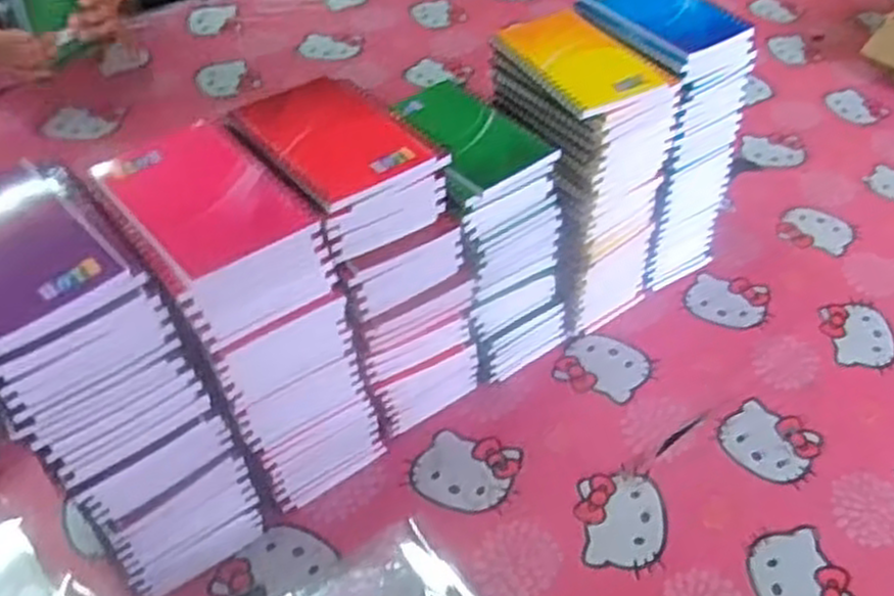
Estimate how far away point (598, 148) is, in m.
0.687
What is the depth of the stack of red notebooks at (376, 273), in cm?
63.2
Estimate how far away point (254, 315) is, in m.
0.534
